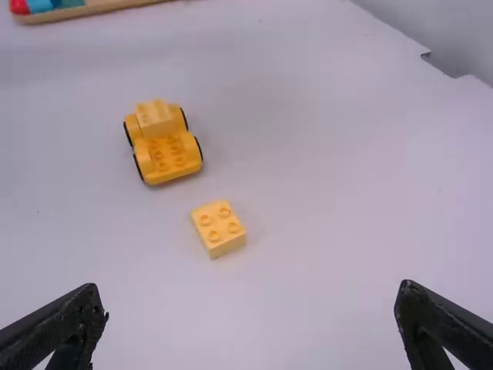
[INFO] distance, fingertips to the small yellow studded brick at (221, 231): 0.143 m.
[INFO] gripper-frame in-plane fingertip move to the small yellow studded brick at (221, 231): 0.022 m to the left, 0.061 m down.
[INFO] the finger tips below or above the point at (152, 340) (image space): Above.
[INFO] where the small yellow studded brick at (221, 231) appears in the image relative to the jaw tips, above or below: Above.
